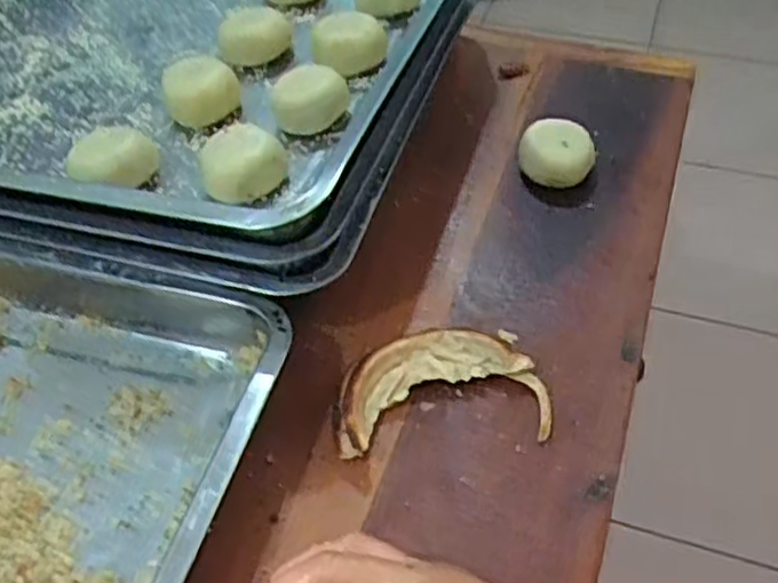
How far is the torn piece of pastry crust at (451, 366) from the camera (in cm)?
44.5
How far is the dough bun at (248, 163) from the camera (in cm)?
47.9
